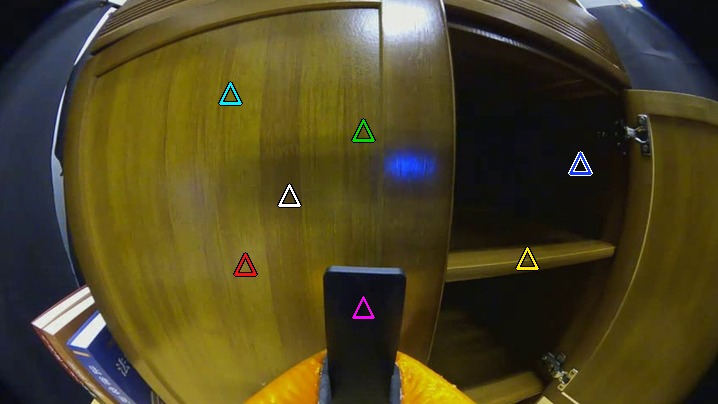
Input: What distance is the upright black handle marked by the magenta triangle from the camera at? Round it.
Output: Approximately 0.09 meters
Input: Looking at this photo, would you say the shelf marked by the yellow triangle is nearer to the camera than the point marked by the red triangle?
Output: No
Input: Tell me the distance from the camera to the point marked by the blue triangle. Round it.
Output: Approximately 0.26 meters
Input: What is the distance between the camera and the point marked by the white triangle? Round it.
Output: Approximately 0.12 meters
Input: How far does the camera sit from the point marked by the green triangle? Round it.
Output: Approximately 0.12 meters
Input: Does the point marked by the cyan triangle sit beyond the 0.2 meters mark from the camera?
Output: No
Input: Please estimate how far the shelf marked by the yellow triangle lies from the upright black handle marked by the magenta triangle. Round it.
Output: Approximately 0.16 meters
